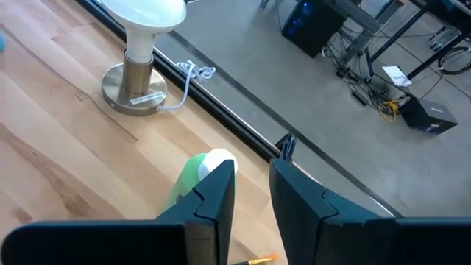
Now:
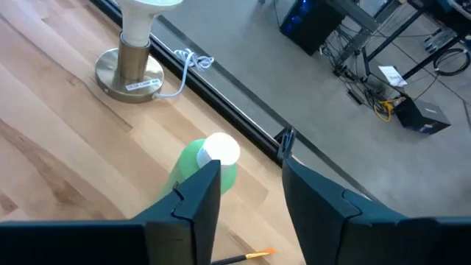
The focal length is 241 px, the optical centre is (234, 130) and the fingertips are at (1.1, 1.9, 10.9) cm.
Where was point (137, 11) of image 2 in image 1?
[140, 32]
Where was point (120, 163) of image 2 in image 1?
[127, 175]
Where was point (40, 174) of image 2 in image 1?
[52, 188]
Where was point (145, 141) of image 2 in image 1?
[150, 153]
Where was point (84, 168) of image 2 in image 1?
[93, 180]
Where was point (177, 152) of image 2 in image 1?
[181, 163]
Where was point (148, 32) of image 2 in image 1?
[151, 49]
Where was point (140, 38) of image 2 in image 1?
[144, 55]
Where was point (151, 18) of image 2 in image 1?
[154, 37]
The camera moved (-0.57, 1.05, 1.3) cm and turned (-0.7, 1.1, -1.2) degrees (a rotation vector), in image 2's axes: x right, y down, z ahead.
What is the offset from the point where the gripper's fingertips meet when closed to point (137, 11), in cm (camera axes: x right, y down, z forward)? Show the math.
In image 1: (140, 32)
Lens distortion: small
With the camera's turn undone = (140, 32) rotated by (0.7, -1.1, 1.2) degrees = (136, 26)
Shift in y = 26 - 11 = 15 px
Pixels from centre = 26 - 130 = -104 px
Depth = (focal length * move down - pixels from centre * move ahead) / shift = (241 * 1.05 - (-104) * 1.3) / 15 = (253.05 - (-135.2)) / 15 = 388.25 / 15 = 25.9 cm
Right of the camera: about -10.6 cm
Down from the camera: about -12.9 cm
From the fingertips = (right, down, depth) - fingertips = (-10.6, -12.9, 25.9) - (1.1, 1.9, 10.9) = (-11.7, -14.8, 15.0) cm
Between the fingers? no
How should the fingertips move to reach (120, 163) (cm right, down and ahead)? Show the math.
In image 1: (127, 175)
Lens distortion: small
With the camera's turn undone = (127, 175) rotated by (0.7, -1.1, 1.2) degrees = (121, 170)
Shift in y = 170 - 163 = 7 px, too small to triangulate
Depth by eye: about 29.9 cm
Right of the camera = (x - centre x) * depth / focal length = (120 - 234) * 29.9 / 241 = -14.1 cm
Down from the camera = (y - centre y) * depth / focal length = (163 - 130) * 29.9 / 241 = 4.1 cm
From the fingertips = (right, down, depth) - fingertips = (-14.1, 4.1, 29.9) - (1.1, 1.9, 10.9) = (-15.2, 2.2, 19.0) cm
Between the fingers? no
